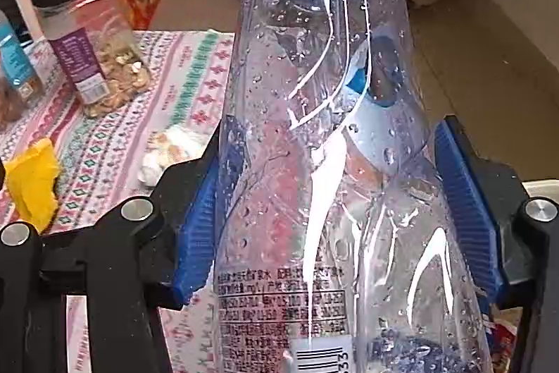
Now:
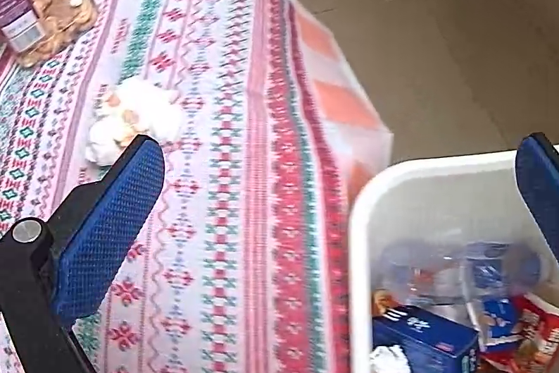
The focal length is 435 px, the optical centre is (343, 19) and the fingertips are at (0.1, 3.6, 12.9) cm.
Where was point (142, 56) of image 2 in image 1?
[185, 113]
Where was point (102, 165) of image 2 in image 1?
[149, 186]
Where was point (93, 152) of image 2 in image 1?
[143, 174]
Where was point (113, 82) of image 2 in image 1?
[162, 129]
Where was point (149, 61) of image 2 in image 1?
[191, 116]
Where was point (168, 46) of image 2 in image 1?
[206, 106]
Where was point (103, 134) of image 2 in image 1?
[152, 161]
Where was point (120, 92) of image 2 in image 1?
[168, 133]
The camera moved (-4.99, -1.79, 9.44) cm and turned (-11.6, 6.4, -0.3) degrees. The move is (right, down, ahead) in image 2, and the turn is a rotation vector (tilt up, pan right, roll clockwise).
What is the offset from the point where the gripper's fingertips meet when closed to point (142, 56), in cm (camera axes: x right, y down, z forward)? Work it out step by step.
Same point in image 1: (185, 113)
Lens distortion: too large to triangulate
Estimated depth: about 31.1 cm
Right of the camera: about -15.6 cm
Down from the camera: about 2.9 cm
Offset = (right, down, depth) - fingertips = (-15.6, 2.9, 31.1) - (0.1, 3.6, 12.9) = (-15.7, -0.7, 18.2) cm
Is that point where the fingertips would close? no
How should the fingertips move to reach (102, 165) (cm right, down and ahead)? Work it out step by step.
Same point in image 1: (149, 186)
Lens distortion: too large to triangulate
Estimated depth: about 24.7 cm
Right of the camera: about -16.2 cm
Down from the camera: about 9.8 cm
Offset = (right, down, depth) - fingertips = (-16.2, 9.8, 24.7) - (0.1, 3.6, 12.9) = (-16.3, 6.2, 11.8) cm
Is that point where the fingertips would close? no
